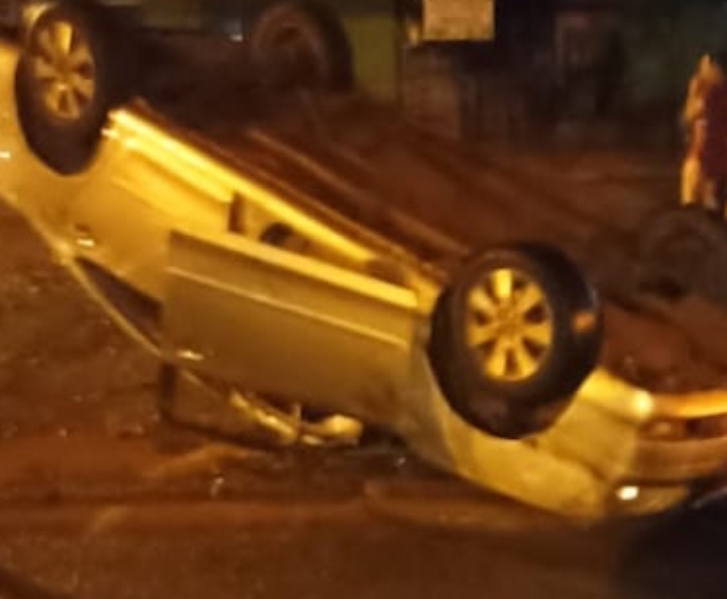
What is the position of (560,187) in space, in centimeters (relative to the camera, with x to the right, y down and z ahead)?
(85, -48, 649)

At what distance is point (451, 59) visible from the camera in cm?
2598

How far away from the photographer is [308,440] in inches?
247

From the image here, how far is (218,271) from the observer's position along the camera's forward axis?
5.93 metres

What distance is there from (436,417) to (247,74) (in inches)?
82.6

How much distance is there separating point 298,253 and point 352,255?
0.81ft

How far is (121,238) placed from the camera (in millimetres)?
6305

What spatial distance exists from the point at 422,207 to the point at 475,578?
1.47 meters

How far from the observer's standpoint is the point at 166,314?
6.16 meters

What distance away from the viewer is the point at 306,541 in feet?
19.0

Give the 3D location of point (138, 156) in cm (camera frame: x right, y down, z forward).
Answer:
(-90, -57, 617)

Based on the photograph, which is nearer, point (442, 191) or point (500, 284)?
point (500, 284)

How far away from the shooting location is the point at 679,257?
615 cm

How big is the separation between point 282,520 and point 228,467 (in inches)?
26.0

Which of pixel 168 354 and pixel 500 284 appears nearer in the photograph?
pixel 500 284

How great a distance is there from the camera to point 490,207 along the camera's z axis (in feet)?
19.9

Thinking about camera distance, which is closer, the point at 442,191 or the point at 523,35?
the point at 442,191

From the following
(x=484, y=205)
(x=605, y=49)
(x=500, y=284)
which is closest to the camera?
(x=500, y=284)

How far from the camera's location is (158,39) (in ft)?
21.8

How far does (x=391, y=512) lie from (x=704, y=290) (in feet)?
5.11

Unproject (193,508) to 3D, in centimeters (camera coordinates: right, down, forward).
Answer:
(-68, 84, 618)

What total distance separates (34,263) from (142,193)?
19.5 feet

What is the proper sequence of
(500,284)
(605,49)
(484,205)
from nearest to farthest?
(500,284) → (484,205) → (605,49)
